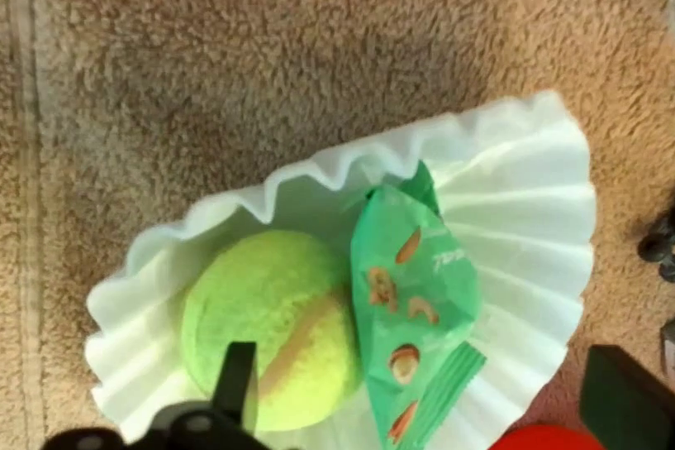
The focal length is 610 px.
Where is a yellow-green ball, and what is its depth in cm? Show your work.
Location: (273, 299)
Opposite edges: (253, 235), (279, 430)
Apparent span = √((279 − 253)² + (430 − 235)²) = 197 px
Real span ≈ 5.9 cm
Distance = focal length × real span / apparent span = 610 × 5.9 / 197 = 18.3 cm
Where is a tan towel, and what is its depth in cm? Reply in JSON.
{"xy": [625, 132], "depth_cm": 23.5}
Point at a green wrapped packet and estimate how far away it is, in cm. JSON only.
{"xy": [406, 290], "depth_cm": 17.4}
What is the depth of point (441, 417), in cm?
19.1
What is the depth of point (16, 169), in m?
0.176
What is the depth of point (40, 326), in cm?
20.1
